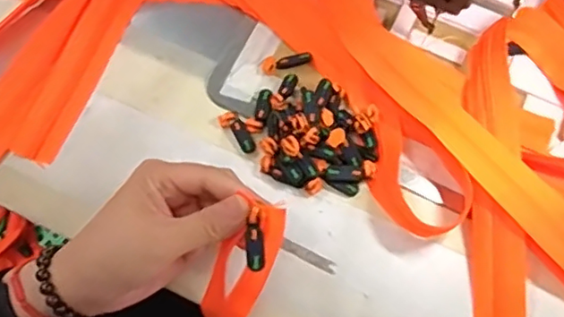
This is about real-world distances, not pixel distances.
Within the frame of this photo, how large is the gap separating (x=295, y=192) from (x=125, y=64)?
167 mm

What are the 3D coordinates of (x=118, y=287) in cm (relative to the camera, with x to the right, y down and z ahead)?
(-9.7, 7.7, 34.0)

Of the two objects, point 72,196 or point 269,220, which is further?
point 72,196

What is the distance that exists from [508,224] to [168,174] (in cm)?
22.4

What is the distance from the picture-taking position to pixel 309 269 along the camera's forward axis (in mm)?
388

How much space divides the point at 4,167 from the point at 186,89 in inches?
5.58

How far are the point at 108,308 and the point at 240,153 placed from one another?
138 mm

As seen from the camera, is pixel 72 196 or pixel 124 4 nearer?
pixel 72 196

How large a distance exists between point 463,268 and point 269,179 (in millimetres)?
148

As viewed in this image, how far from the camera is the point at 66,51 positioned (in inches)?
17.16

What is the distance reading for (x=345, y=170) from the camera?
40.6cm

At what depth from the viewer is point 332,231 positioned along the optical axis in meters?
0.40

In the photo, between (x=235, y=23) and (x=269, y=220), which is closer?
(x=269, y=220)

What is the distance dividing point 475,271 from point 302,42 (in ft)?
0.70

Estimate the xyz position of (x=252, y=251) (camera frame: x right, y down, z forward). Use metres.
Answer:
(-0.017, 0.053, 0.329)

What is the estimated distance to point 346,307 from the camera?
0.38 metres

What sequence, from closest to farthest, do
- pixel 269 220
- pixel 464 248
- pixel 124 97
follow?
pixel 269 220 → pixel 464 248 → pixel 124 97

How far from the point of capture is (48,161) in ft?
1.36

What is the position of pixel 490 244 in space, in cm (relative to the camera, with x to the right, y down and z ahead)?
(14.0, 5.8, 38.5)

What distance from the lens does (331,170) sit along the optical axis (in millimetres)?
404

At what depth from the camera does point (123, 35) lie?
0.45m

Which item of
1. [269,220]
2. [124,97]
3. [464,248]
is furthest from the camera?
[124,97]

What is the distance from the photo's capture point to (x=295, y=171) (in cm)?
40.0
